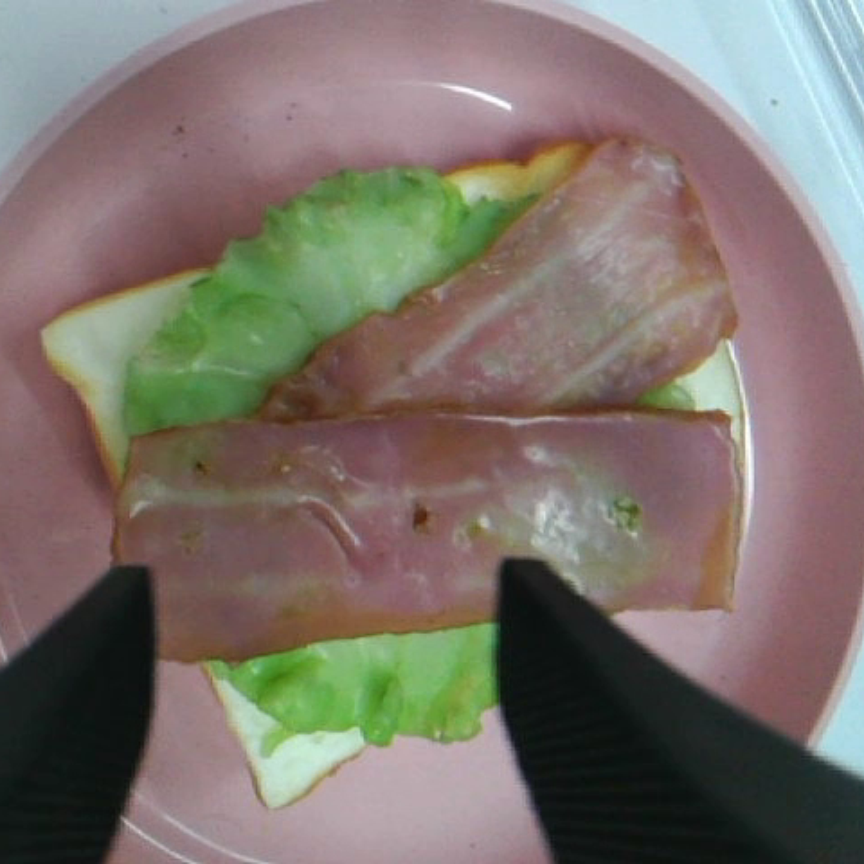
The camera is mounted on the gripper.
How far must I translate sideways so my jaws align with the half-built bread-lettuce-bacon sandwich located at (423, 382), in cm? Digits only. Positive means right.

2.1

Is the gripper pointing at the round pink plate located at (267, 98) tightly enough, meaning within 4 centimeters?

No

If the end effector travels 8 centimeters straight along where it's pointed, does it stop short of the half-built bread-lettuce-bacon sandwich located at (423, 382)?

No

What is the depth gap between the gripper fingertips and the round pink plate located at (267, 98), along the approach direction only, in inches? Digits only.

3.8

